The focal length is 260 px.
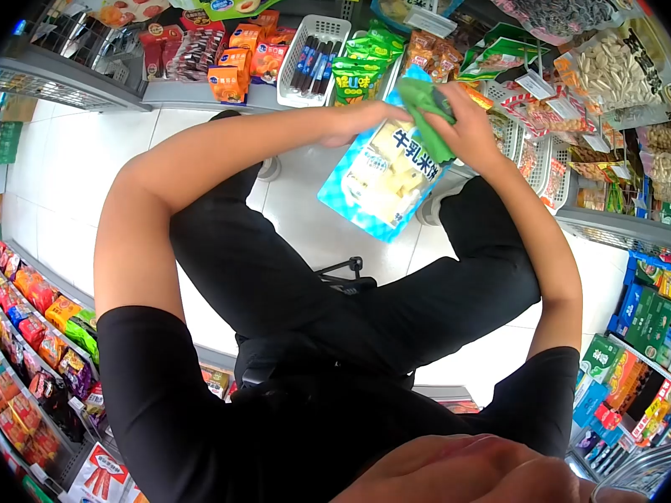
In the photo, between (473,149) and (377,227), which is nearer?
(473,149)

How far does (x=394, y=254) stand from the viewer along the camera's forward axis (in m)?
0.839

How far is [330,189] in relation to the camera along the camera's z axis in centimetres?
36.1

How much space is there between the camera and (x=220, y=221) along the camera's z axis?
0.939 feet

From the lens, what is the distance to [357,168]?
0.350m

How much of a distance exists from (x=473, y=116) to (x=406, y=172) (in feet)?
0.441

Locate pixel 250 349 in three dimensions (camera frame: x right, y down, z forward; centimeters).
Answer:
(-15.6, 17.8, 42.8)

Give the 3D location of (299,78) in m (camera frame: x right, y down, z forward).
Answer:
(-0.099, -0.467, 0.579)

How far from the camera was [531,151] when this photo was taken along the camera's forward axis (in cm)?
59.3

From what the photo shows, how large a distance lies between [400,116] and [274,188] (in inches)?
21.31

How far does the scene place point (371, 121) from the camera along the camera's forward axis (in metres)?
0.305

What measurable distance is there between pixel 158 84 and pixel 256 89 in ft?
1.175

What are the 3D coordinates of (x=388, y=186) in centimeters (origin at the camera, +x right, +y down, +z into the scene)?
(7.7, -9.6, 36.6)

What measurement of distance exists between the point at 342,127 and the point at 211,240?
213mm

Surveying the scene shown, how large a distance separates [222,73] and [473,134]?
56.1cm

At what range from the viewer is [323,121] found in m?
0.279

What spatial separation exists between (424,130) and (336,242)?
54.2cm

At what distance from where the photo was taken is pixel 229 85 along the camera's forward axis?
0.501 m

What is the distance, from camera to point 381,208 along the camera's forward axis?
37.5 centimetres
